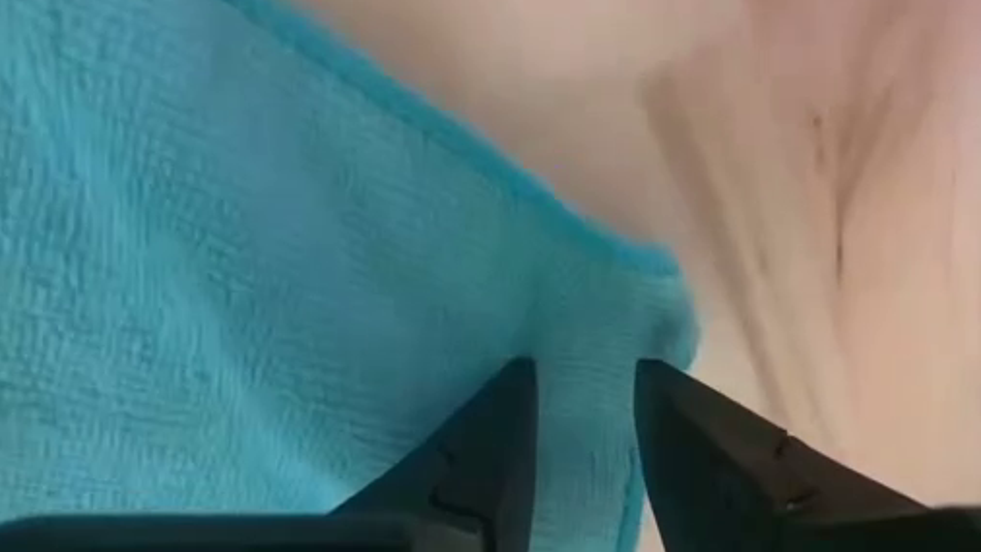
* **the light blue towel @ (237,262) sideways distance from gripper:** left: 5 cm
